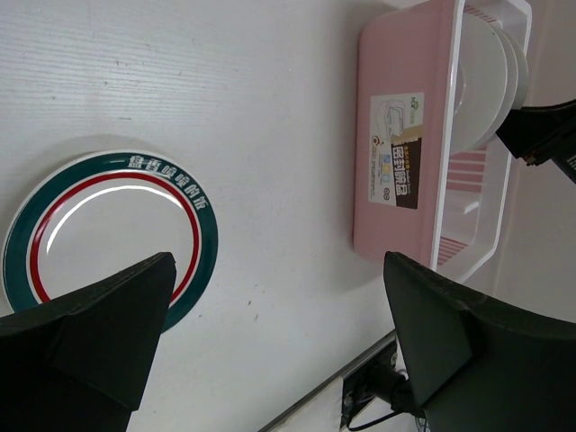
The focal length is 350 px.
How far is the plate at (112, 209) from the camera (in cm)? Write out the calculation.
Real size ≈ 17.3 cm
Opposite edges: (13, 223), (217, 248)
Size in pixels = √((217 - 13)² + (248 - 223)²) = 206 px
Distance from the camera = focal length × real size / size in pixels = 350 × 17.3 / 206 = 29.4 cm
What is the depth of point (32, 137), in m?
0.251
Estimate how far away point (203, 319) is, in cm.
39.2
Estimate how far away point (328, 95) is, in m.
0.473
